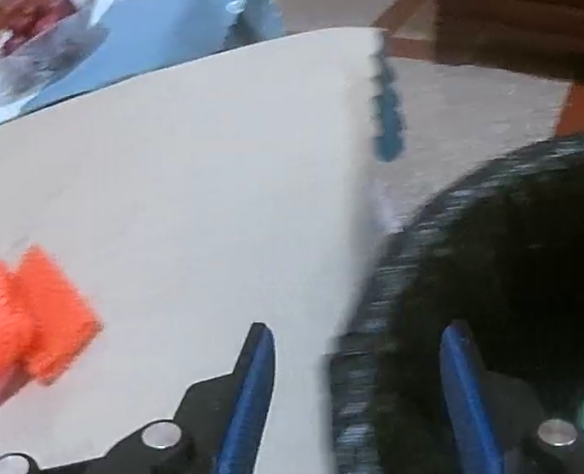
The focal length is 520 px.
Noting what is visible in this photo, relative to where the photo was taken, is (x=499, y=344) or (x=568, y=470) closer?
(x=568, y=470)

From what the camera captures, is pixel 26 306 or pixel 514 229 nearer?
pixel 514 229

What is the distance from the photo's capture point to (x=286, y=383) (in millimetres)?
285

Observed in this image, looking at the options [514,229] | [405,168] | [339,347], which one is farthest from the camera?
[405,168]

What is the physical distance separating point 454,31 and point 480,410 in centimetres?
139.3

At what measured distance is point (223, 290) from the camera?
1.137 feet

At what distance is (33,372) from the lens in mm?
327

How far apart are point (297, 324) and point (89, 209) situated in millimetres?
257

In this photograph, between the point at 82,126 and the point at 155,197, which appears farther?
the point at 82,126

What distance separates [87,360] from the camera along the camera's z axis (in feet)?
1.109

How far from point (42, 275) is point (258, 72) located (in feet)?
1.008

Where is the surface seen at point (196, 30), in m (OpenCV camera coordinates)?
(-0.170, -0.349, 0.836)

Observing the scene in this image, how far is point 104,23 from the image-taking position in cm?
88.2

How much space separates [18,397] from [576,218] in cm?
41.0

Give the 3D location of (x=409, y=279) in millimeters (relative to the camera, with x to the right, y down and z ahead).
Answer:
(62, 23, 272)

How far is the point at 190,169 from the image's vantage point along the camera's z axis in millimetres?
454

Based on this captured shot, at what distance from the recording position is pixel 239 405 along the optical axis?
92mm

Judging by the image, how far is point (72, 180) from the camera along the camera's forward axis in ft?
1.670

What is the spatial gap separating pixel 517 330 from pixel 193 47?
67.5cm

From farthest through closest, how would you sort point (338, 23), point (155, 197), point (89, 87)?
point (338, 23) > point (89, 87) > point (155, 197)

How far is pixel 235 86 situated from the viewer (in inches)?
21.15

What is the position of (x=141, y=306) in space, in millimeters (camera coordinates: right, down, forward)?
(-107, 50, 360)

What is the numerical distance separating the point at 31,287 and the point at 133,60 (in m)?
0.420
